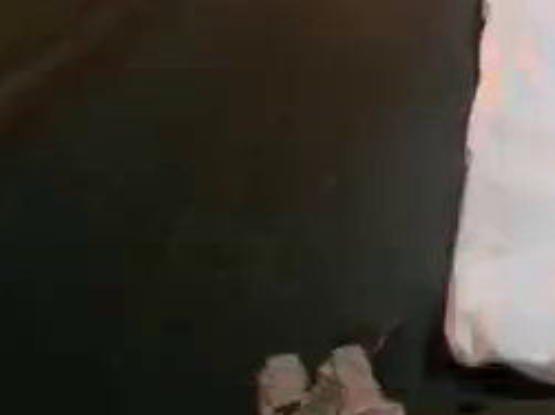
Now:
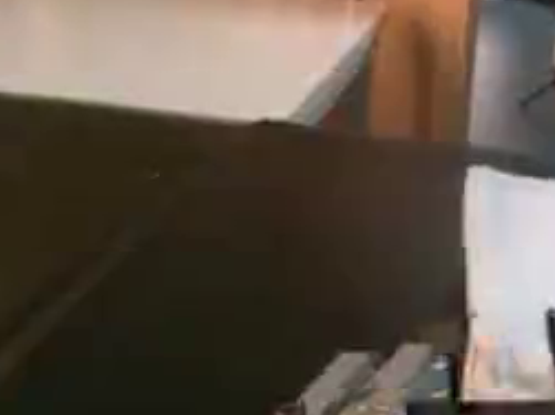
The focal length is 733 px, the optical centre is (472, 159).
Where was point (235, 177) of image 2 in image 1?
out of view
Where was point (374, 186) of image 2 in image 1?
out of view
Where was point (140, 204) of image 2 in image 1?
out of view
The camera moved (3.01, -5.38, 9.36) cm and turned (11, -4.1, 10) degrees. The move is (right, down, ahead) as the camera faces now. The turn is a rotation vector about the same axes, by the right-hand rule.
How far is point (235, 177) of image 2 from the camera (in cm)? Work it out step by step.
Same point in image 1: out of view, so can't triangulate
Estimated depth ≈ 45.6 cm
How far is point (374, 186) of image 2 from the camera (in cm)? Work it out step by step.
Same point in image 1: out of view, so can't triangulate
Estimated depth ≈ 46.6 cm
